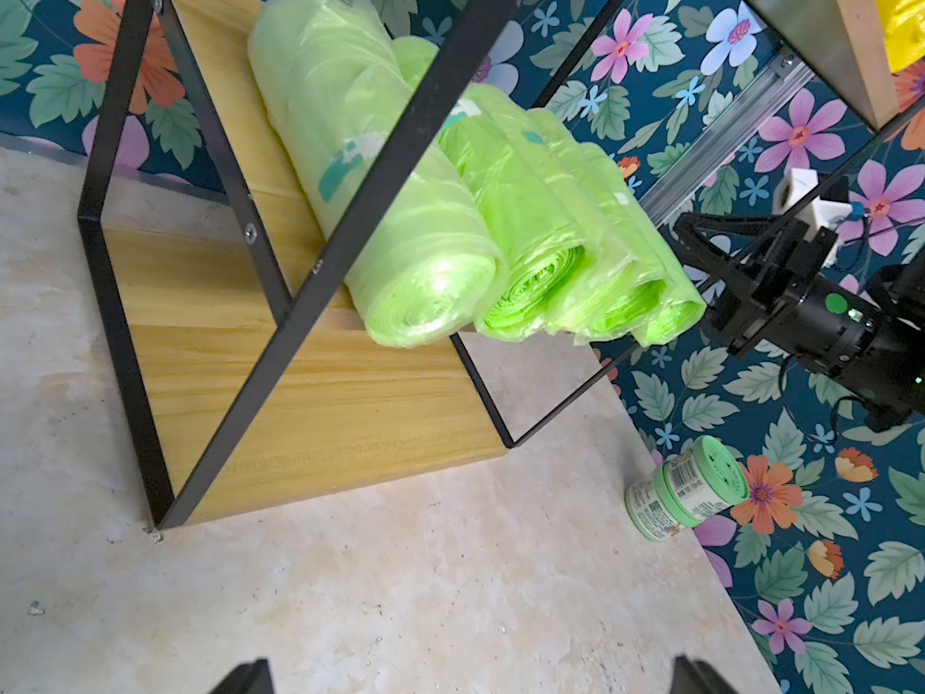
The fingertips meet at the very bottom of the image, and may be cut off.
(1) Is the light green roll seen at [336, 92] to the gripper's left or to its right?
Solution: left
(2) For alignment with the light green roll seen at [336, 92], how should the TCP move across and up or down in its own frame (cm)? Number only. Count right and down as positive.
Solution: (-5.2, -9.1)
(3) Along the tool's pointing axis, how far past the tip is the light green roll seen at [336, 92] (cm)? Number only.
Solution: 15.0
